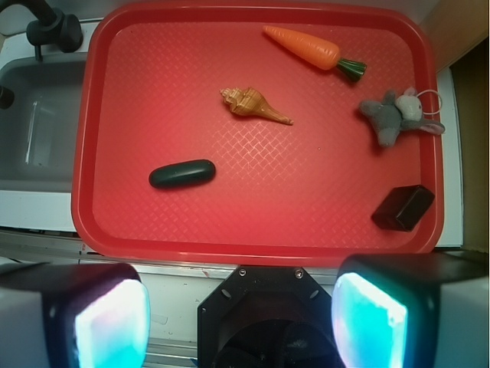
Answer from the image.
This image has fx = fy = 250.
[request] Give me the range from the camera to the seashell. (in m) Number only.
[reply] 0.269
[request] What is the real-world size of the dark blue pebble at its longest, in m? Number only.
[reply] 0.071
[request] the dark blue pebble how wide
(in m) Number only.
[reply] 0.025
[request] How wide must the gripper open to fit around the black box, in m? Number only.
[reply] 0.056
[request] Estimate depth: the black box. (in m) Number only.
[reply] 0.234
